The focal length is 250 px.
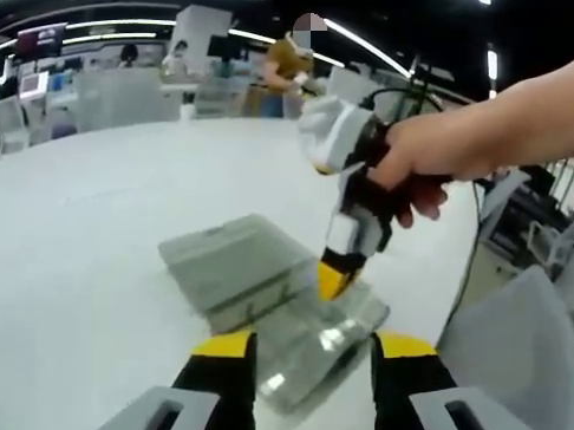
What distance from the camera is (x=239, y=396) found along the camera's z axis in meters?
0.065

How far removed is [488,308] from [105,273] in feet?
1.714

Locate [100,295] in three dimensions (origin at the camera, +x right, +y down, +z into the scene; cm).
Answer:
(-23.1, 9.4, 23.3)

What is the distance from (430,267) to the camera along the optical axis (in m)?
0.414

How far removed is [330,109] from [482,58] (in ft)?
17.078

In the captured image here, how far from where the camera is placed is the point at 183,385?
65 mm

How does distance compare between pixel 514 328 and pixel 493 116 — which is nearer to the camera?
pixel 493 116

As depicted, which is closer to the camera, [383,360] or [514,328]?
[383,360]

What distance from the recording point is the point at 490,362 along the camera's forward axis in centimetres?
17.4

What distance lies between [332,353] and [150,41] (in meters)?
4.664

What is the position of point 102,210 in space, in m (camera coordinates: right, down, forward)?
(-0.341, -0.012, 0.369)

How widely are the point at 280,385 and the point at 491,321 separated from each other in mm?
275

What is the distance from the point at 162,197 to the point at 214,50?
398.4cm

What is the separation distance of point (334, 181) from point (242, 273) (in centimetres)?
47.1

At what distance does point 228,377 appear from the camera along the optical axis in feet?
0.235

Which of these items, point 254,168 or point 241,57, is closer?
point 254,168

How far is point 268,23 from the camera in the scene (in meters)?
3.681

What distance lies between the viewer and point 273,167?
2.255 ft

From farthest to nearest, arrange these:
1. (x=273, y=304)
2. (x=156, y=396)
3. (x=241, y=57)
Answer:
(x=241, y=57) → (x=273, y=304) → (x=156, y=396)

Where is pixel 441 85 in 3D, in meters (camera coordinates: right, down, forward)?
(2.901, -2.570, 3.720)

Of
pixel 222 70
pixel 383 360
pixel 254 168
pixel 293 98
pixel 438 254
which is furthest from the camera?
pixel 222 70

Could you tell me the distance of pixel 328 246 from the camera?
0.686 ft

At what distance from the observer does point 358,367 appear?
22.7cm
